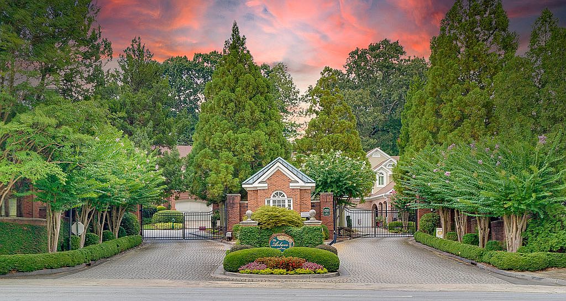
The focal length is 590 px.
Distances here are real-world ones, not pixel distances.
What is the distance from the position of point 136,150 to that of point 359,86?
45081mm

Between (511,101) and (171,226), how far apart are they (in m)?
32.6

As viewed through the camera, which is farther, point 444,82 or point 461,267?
point 444,82

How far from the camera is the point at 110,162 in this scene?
23.7 m

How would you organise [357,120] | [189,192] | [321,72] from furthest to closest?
[357,120] → [321,72] → [189,192]

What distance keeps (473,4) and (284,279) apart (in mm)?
22636

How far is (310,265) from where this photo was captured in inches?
800

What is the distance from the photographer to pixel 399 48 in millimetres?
72250

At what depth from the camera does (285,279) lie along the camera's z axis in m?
19.4

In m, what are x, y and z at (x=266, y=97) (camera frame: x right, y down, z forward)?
(-1.15, -3.77, 41.72)

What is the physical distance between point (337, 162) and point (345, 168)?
701 mm

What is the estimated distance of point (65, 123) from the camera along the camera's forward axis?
21.7 meters

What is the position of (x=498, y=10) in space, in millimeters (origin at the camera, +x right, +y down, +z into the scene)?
(12414, -8027, 33938)

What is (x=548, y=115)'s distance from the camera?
2447 centimetres

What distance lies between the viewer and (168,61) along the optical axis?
249ft

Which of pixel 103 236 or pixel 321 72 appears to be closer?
pixel 103 236

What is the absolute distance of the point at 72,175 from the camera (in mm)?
21953

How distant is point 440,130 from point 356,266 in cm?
1430

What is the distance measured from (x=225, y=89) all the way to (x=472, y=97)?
16184 mm

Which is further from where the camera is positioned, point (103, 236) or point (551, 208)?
point (103, 236)

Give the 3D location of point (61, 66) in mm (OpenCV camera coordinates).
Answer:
(-8499, -3215, 22656)

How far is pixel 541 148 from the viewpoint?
21656 mm

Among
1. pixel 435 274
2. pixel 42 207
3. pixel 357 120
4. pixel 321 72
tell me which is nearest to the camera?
pixel 435 274
